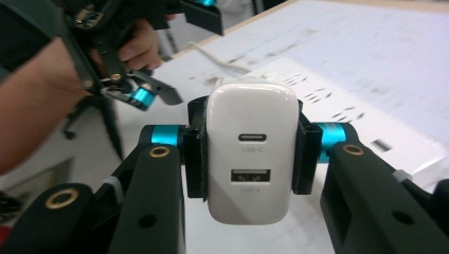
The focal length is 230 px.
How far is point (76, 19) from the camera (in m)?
0.181
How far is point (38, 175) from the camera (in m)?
1.526
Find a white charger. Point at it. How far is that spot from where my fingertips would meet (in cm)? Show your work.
Where the fingertips would meet: pixel (242, 140), depth ~ 11.2 cm
White charger: pixel (253, 107), depth ~ 8.8 cm
Ahead = object depth - fingertip depth = 8.8 - 11.2 = -2.4 cm
Right of the fingertips ~ 0.2 cm
Down from the fingertips ~ -1.4 cm
Distance = sqrt(ahead**2 + right**2 + down**2) = sqrt((-2.4)**2 + 0.2**2 + (-1.4)**2) = 2.8 cm
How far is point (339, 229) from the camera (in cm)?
7.0
